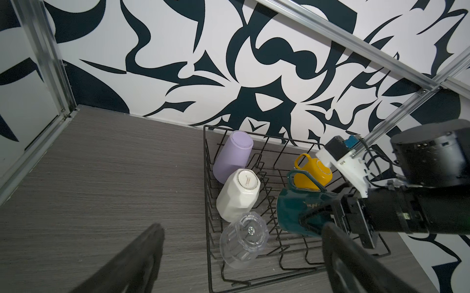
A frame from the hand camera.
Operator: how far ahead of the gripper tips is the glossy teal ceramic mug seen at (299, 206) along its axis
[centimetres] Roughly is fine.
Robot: 15 centimetres.
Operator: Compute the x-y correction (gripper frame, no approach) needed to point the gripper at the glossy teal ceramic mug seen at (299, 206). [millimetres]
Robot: 109 millimetres to the right and 147 millimetres down.
